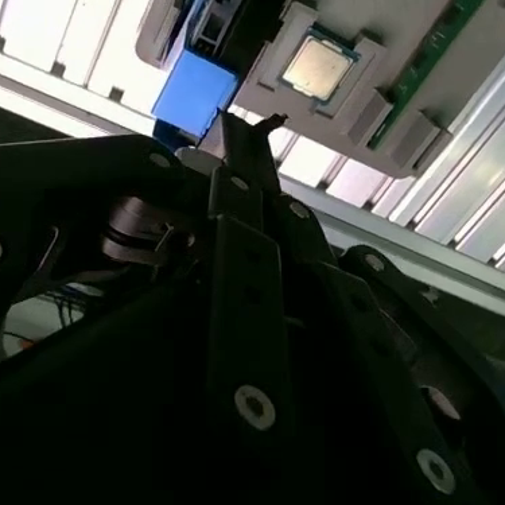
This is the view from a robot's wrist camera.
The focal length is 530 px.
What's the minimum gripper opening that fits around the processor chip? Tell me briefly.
The true width of the processor chip is 3.2 cm.
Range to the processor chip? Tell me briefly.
The distance between the lens and the processor chip is 31.7 cm.
